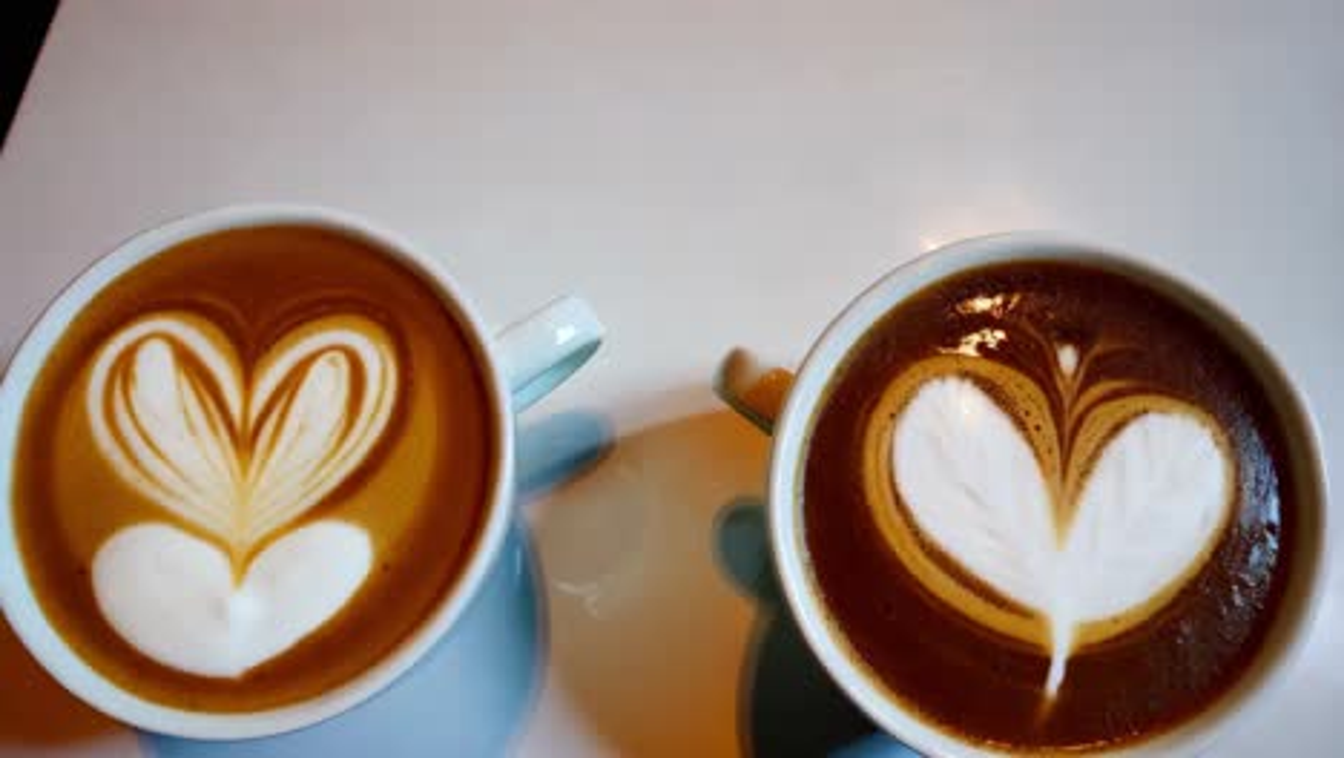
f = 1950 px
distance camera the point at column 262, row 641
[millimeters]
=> 346 millimeters
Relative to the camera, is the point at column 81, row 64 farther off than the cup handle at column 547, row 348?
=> Yep
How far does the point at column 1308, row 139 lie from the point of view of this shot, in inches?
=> 17.3 inches
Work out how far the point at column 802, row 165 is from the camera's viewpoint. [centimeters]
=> 43.6 centimeters
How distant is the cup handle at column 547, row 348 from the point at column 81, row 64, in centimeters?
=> 15.6 centimeters
